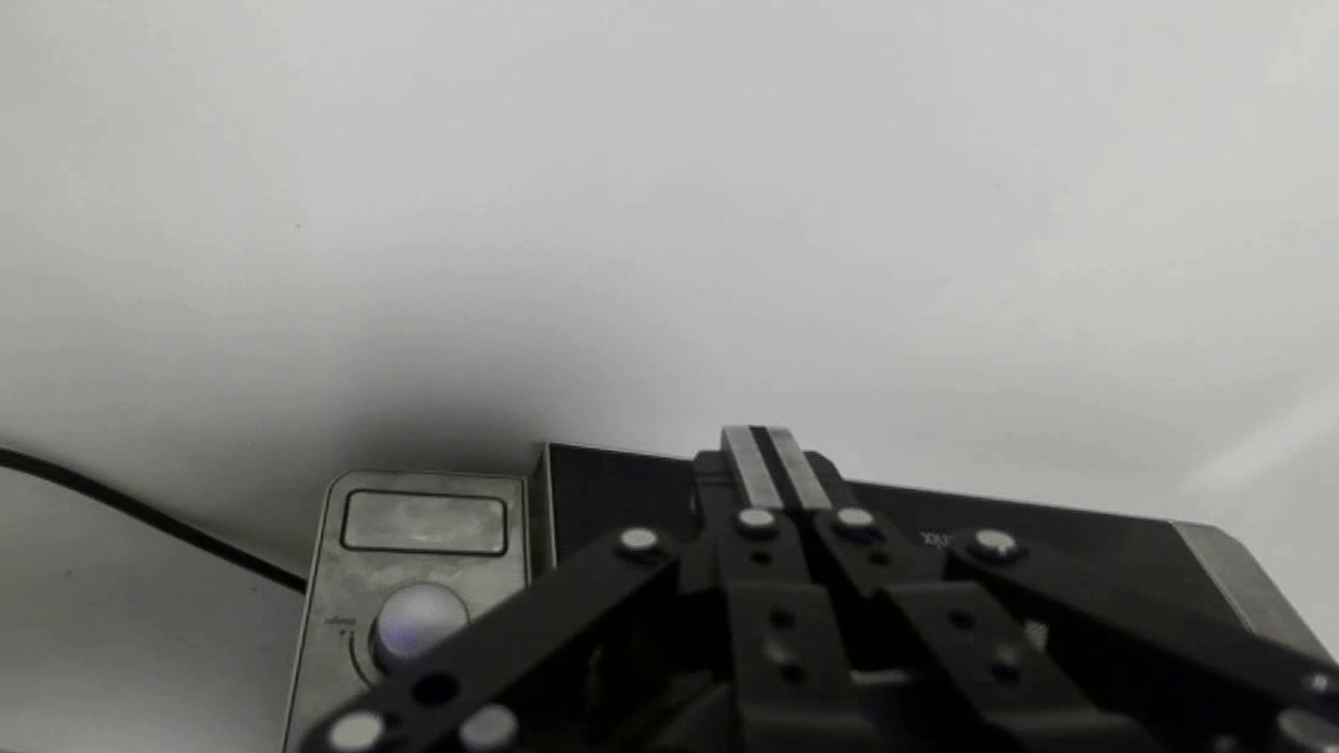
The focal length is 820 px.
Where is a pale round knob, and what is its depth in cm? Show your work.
Position in the image: (423, 614)
Endpoints: (373, 645), (454, 593)
Span in pixels = √((454 − 373)² + (645 − 593)²) = 96 px
Physical span ≈ 3.0 cm
Depth = focal length × physical span / span in pixels = 820 × 3.0 / 96 = 25.6 cm
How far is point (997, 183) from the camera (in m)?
0.278
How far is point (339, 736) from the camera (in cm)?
8.5
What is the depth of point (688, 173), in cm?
26.4
